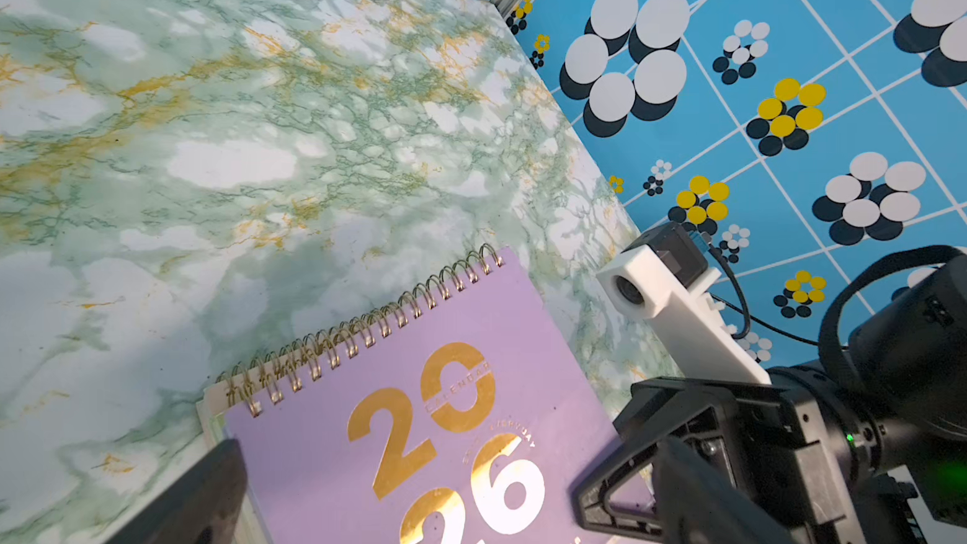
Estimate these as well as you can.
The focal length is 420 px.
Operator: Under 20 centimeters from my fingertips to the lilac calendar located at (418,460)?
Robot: yes
